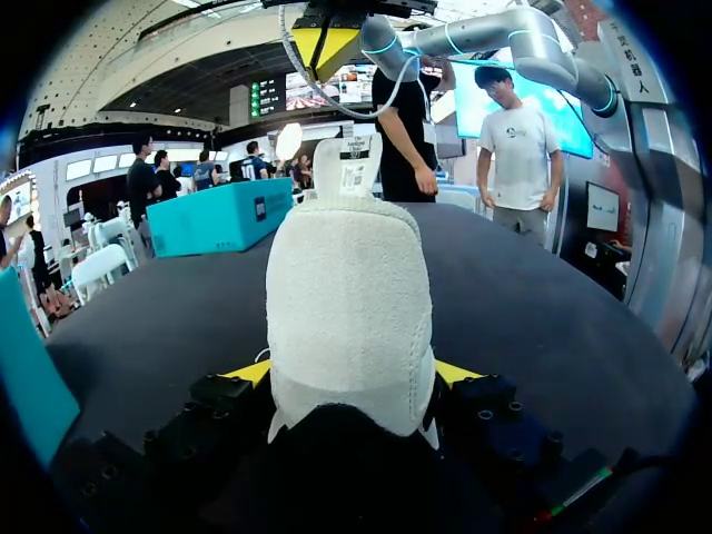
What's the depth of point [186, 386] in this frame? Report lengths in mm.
about 132 millimetres
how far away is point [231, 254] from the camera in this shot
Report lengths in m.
about 0.430 metres
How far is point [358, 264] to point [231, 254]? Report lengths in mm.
about 441 millimetres
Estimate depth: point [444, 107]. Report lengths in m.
about 4.513 metres
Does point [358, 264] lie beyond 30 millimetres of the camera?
yes
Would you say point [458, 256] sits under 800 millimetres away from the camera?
yes
